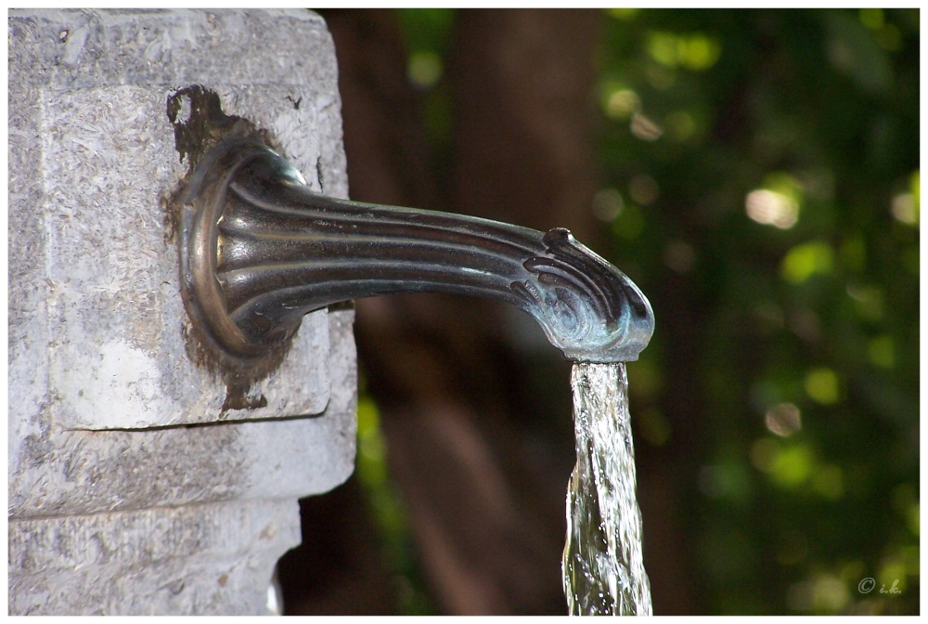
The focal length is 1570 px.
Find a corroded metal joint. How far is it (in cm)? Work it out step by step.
Position in the image: (378, 254)
Opposite edges: (185, 232), (649, 306)
Span in pixels = √((649 − 185)² + (306 − 232)²) = 470 px
Real span ≈ 24.0 cm
Distance = focal length × real span / span in pixels = 1570 × 24.0 / 470 = 80.2 cm
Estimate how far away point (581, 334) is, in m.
0.777
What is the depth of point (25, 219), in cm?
79.2
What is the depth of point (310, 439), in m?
0.889
